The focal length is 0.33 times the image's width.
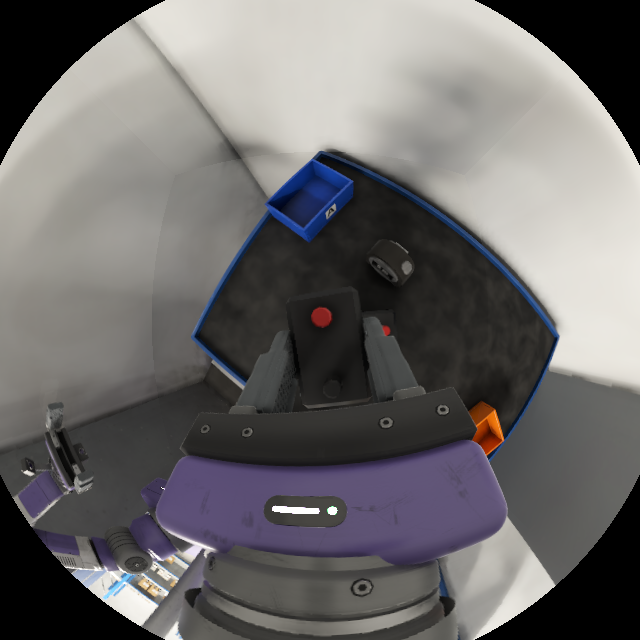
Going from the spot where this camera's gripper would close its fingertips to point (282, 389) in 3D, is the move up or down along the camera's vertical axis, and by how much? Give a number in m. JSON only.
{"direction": "down", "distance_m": 0.023}

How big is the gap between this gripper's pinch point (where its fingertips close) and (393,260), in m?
0.175

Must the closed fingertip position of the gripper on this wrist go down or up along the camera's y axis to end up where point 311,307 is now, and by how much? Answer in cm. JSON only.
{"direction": "up", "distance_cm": 2.3}

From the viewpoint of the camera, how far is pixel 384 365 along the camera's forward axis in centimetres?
9.4

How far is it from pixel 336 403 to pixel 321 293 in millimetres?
75

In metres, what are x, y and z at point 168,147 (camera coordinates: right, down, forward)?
(-0.400, -0.456, 0.330)

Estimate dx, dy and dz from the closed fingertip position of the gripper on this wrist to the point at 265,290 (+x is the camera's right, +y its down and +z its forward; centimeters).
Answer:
(-10.1, -6.6, 20.6)

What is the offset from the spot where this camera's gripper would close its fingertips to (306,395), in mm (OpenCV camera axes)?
(-16, 36, -13)

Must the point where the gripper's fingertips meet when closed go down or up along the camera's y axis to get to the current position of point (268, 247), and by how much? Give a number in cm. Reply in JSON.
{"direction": "up", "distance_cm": 14.4}

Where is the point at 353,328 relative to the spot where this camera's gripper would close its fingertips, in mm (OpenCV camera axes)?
(15, -10, -16)

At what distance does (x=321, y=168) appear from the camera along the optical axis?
1.009 feet

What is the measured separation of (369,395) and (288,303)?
0.083m

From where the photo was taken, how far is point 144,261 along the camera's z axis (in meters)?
0.506

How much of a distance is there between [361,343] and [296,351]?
0.043m

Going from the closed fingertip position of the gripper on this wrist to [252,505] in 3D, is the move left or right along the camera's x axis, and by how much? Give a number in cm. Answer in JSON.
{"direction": "left", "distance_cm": 2.3}

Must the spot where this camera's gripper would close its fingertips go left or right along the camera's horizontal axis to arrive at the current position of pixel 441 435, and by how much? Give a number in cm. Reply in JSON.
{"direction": "right", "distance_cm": 2.6}

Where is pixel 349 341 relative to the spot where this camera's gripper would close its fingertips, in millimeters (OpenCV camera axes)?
(12, -1, -16)

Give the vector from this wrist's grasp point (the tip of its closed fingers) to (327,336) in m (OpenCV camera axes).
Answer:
(-0.002, -0.004, -0.014)

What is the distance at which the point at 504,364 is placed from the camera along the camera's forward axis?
0.990ft

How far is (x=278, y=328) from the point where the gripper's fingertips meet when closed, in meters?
0.217
